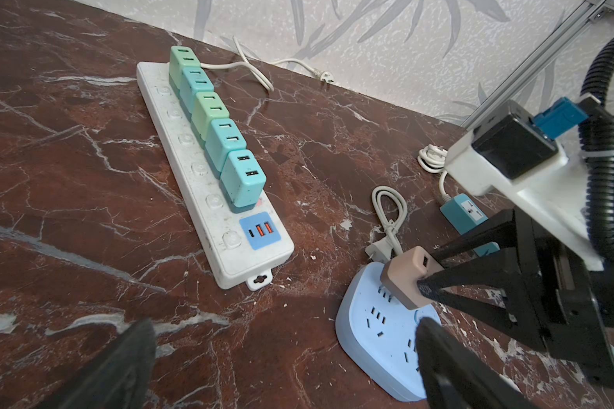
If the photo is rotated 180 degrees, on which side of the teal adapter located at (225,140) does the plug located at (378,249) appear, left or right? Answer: Left.
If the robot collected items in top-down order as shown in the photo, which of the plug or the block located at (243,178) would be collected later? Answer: The plug.
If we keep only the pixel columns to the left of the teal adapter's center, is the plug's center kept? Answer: No.
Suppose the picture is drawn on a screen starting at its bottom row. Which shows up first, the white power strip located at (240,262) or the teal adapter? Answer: The white power strip.
